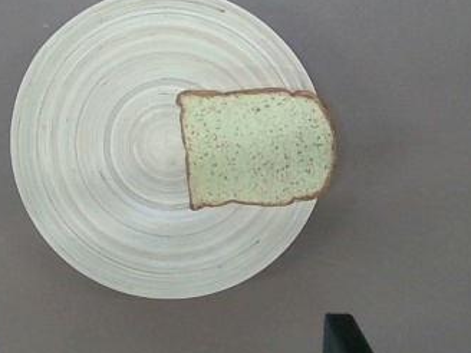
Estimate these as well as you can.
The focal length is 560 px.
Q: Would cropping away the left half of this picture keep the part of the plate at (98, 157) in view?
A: no
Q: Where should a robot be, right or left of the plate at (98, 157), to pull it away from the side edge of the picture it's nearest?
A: right
